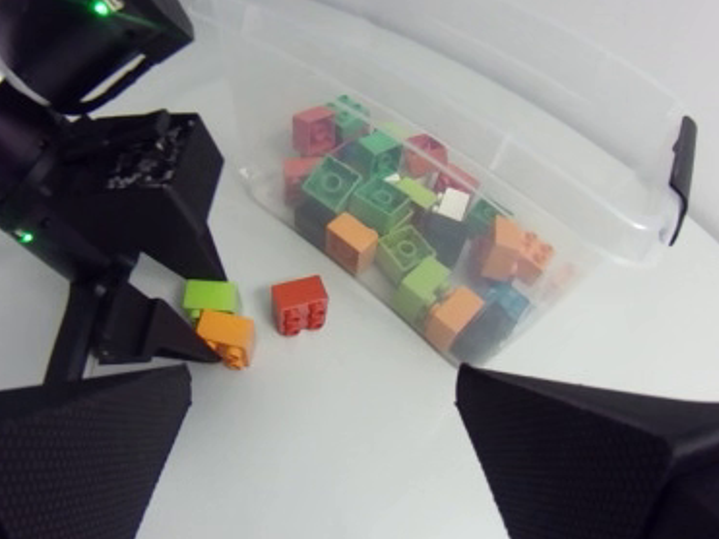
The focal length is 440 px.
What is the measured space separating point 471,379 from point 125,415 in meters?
0.075

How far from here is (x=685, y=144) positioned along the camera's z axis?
0.554 feet

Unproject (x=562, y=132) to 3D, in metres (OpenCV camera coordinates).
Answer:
(0.150, -0.099, 0.288)

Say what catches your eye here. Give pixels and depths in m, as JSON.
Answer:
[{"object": "duplo bricks", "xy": [404, 227], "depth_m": 0.235}]

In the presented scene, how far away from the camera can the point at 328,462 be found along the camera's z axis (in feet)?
0.778

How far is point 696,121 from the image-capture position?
0.395 m

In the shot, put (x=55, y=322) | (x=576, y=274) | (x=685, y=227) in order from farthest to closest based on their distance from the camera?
(x=685, y=227)
(x=55, y=322)
(x=576, y=274)

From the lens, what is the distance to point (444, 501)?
0.757 feet

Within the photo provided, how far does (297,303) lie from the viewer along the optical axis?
0.860ft

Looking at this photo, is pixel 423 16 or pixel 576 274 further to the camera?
pixel 423 16

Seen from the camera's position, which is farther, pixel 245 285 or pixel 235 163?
pixel 235 163

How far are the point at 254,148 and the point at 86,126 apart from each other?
15.2 centimetres

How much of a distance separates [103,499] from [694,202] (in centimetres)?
63.2

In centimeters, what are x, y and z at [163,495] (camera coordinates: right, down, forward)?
(-10.8, 12.9, 20.8)

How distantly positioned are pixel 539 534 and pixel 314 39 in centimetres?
19.3

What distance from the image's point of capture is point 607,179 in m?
0.280

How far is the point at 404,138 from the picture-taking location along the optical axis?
0.189 metres

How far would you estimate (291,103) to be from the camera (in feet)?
0.764
